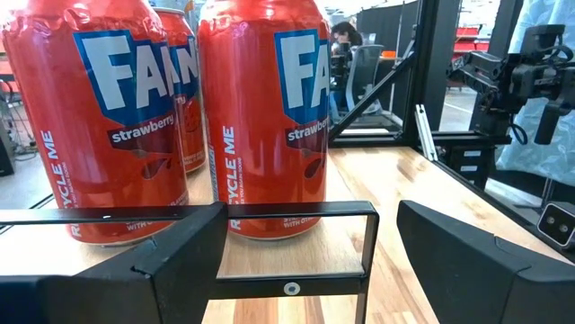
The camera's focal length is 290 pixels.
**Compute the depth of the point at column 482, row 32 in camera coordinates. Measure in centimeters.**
455.0 cm.

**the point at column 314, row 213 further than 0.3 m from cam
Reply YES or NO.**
NO.

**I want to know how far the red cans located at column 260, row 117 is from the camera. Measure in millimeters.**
124 mm.

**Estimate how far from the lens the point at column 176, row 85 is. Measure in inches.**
8.2 in.

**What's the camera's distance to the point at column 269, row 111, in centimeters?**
12.3 cm.

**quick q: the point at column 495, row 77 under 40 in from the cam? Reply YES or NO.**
YES.

